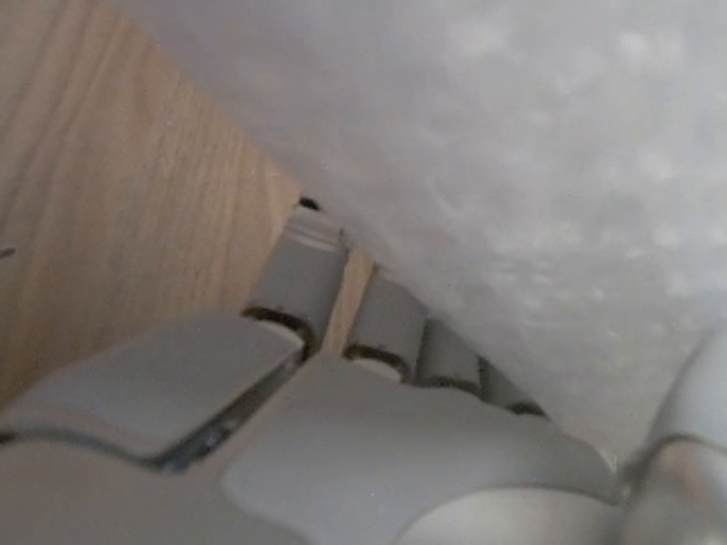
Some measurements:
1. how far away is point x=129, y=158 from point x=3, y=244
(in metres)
0.052
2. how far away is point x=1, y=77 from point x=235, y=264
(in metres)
0.088
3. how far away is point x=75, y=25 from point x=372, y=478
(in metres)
0.207
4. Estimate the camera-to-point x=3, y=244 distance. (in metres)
0.173
